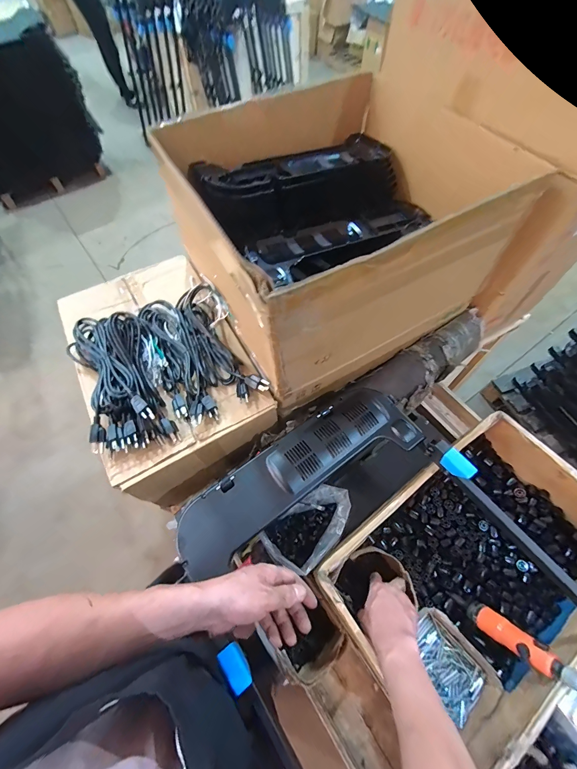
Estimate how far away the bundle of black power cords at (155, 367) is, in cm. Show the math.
Edge pixels: (88, 439), (269, 385)
True span ≈ 41.4 cm
Span in pixels = √((269 − 88)² + (439 − 385)²) = 189 px
Focal length ≈ 320 px
Distance = focal length × true span ÷ span in pixels = 320 × 41.4 ÷ 189 = 70.1 cm
